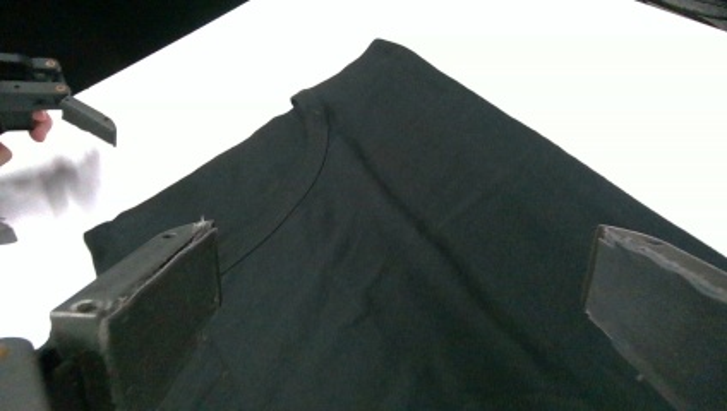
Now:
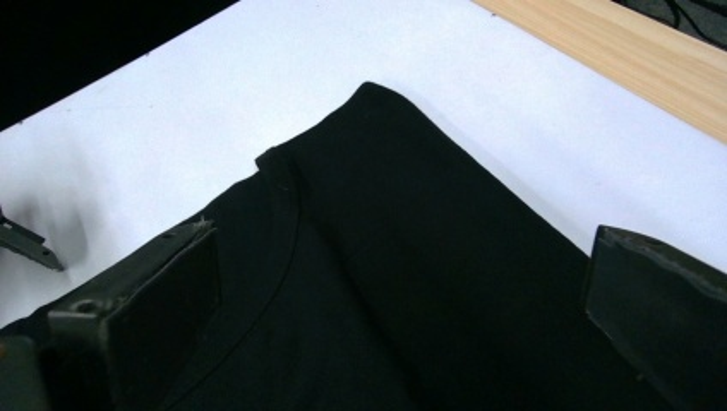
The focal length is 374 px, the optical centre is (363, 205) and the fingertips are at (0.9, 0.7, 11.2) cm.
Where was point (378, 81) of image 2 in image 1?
[387, 38]
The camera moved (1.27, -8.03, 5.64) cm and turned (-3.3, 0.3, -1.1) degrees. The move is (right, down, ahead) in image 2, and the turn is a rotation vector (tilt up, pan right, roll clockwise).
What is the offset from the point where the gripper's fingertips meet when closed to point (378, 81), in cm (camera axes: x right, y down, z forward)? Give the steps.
In image 1: (387, 38)
Lens distortion: small
Without the rotation = (387, 38) rotated by (3.3, -0.3, 1.1) degrees = (389, 12)
Disparity in y = 12 - 81 = -69 px
Pixels from centre = 12 - 205 = -193 px
Depth = (focal length * move down - pixels from centre * move ahead) / disparity = (374 * (-8.03) - (-193) * 5.64) / (-69) = (-3003.22 - (-1088.52)) / (-69) = -1914.7 / (-69) = 27.7 cm
Right of the camera = (x - centre x) * depth / focal length = (378 - 363) * 27.7 / 374 = 1.1 cm
Down from the camera = (y - centre y) * depth / focal length = (81 - 205) * 27.7 / 374 = -9.2 cm
From the fingertips = (right, down, depth) - fingertips = (1.1, -9.2, 27.7) - (0.9, 0.7, 11.2) = (0.2, -9.9, 16.5) cm
Between the fingers? no
